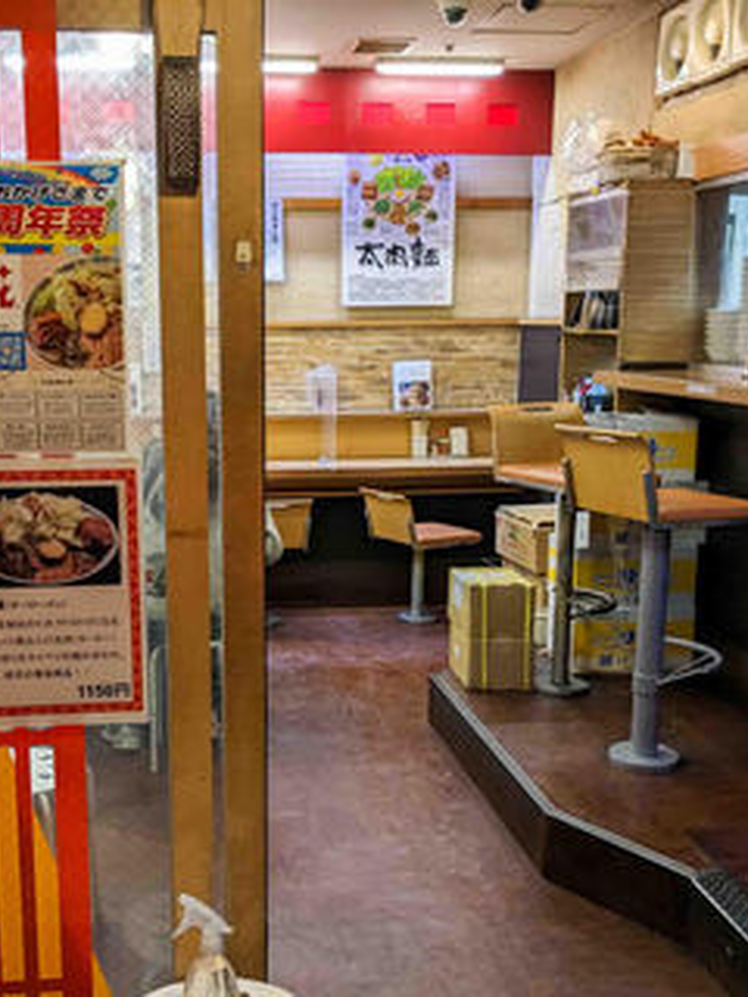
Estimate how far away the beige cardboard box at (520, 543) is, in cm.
477.0
